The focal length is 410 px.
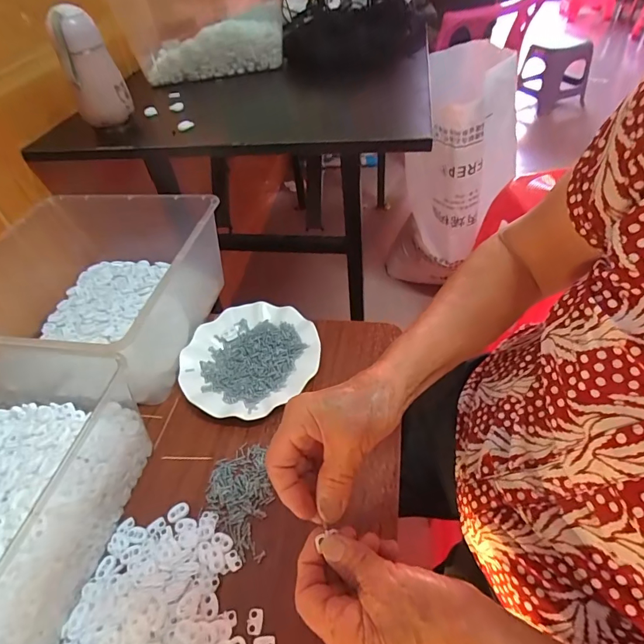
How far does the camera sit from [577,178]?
11.13 inches

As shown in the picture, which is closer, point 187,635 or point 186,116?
point 187,635

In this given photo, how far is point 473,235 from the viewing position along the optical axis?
1.13m

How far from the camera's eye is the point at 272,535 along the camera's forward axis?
412 mm

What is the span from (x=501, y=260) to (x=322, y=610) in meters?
0.31

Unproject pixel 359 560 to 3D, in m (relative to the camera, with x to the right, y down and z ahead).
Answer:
(0.023, 0.148, 0.254)

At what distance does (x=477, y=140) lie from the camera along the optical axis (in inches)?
36.96

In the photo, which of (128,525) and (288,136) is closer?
(128,525)

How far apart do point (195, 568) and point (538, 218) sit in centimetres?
44.1

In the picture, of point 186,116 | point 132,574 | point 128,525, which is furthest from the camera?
point 186,116

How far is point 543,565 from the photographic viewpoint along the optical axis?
26.8 cm

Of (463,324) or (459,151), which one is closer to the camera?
(463,324)

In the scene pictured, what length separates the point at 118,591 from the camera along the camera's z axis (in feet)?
1.22

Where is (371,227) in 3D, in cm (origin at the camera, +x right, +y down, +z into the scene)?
(22.3, -42.4, 182.9)

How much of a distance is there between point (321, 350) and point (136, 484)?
264 millimetres

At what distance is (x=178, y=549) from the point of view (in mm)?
399

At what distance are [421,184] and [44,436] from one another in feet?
3.15

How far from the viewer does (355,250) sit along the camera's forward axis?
0.79 meters

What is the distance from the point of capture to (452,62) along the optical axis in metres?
1.17

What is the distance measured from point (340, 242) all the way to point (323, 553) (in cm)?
60.6

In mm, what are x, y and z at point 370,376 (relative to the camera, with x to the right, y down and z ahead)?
(36, 40, 298)

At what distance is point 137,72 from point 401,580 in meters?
1.06

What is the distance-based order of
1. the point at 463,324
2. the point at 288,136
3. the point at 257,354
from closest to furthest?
the point at 463,324 < the point at 257,354 < the point at 288,136
